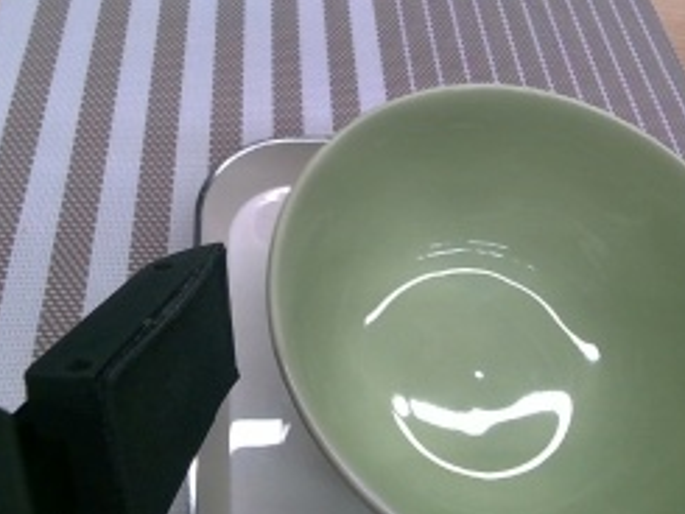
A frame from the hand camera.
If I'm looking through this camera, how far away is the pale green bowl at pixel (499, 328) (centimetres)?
19.3 centimetres
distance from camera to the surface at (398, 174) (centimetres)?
16.5 centimetres
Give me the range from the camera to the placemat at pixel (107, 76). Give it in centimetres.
23.7 centimetres
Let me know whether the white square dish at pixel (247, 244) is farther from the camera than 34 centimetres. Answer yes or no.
No
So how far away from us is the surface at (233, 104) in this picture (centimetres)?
23.6 centimetres
